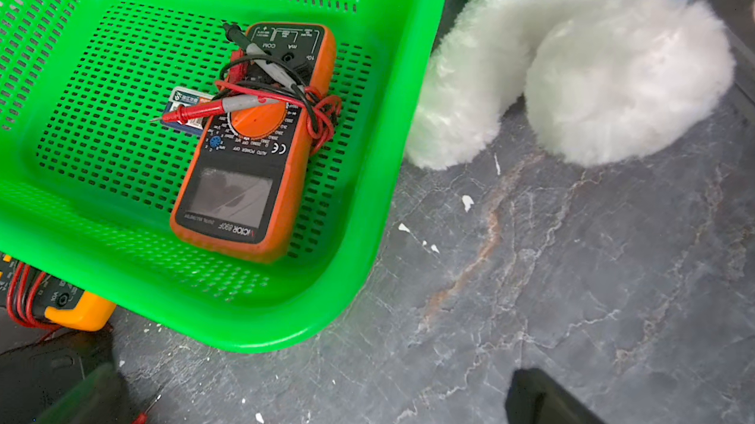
Is pulling the yellow multimeter at 22,287 to the left in the photo a way to move it away from the white plush bear at 578,58? yes
Suppose the yellow multimeter at 22,287 gets towed away from the white plush bear at 578,58. Which side of the yellow multimeter at 22,287 is at the front, right or left? left
If the gripper traveled in a straight line from the camera to each object, which trip would be longer, the white plush bear at 578,58 or the yellow multimeter at 22,287? the yellow multimeter
Suppose the white plush bear at 578,58 and the yellow multimeter at 22,287 traded spots. Would the white plush bear at 578,58 then be farther from the camera than the yellow multimeter at 22,287? yes
If the photo were rotated 90 degrees clockwise, which would be further right: the white plush bear at 578,58 or the yellow multimeter at 22,287? the white plush bear
